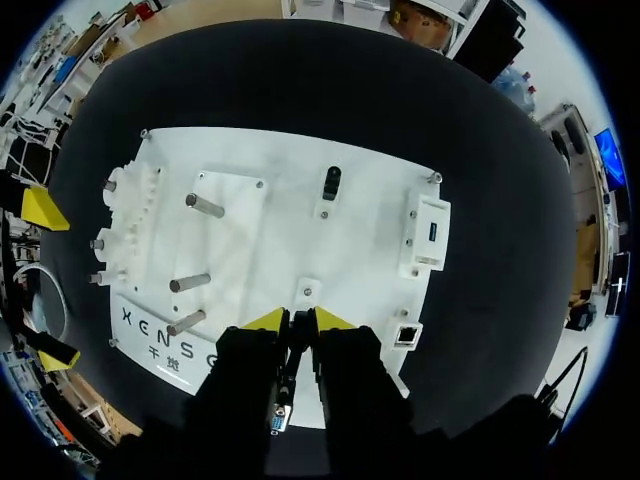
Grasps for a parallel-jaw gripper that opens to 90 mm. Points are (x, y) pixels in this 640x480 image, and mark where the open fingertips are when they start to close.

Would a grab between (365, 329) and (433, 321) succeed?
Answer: Yes

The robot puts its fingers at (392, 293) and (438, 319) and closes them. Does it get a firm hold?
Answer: No

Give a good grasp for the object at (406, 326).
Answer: [[376, 356], [423, 307]]

